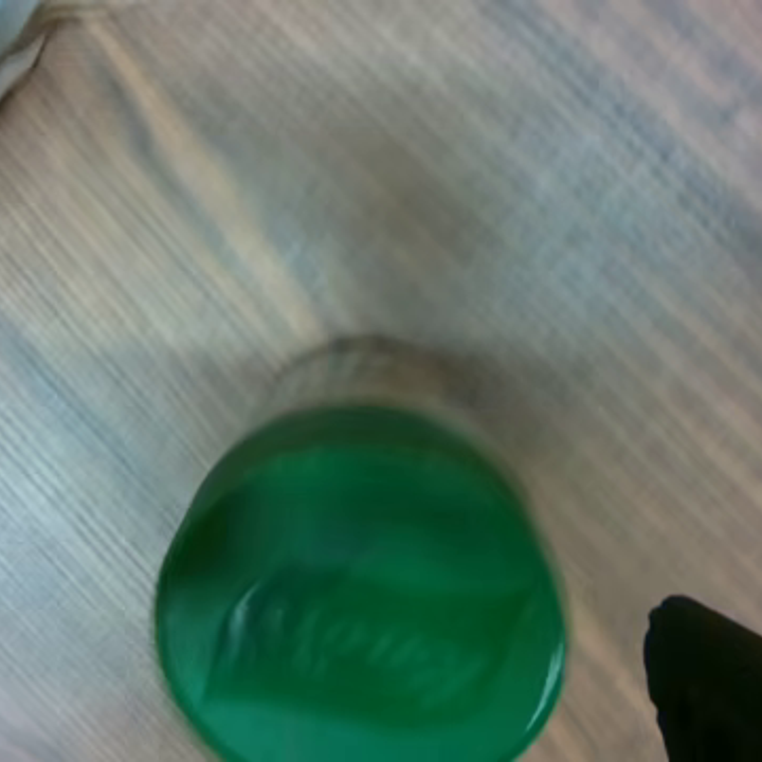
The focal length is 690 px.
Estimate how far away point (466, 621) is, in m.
0.10
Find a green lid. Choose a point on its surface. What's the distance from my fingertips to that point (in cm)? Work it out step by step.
Where the fingertips would meet: at (320, 629), depth ~ 9.5 cm
Green lid: at (358, 617), depth ~ 10.2 cm
Forward = object depth - fingertip depth = 10.2 - 9.5 = 0.7 cm
Right of the fingertips ~ 0.6 cm
Down from the fingertips ~ 0.1 cm
Distance = sqrt(forward**2 + right**2 + down**2) = sqrt(0.7**2 + 0.6**2 + 0.1**2) = 0.9 cm
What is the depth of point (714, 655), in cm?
7.9
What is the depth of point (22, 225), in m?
0.18
